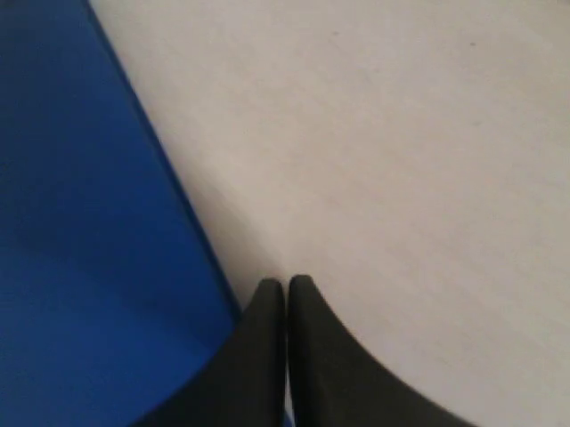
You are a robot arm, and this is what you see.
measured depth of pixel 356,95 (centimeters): 12
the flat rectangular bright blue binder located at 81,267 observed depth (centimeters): 13
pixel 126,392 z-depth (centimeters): 12
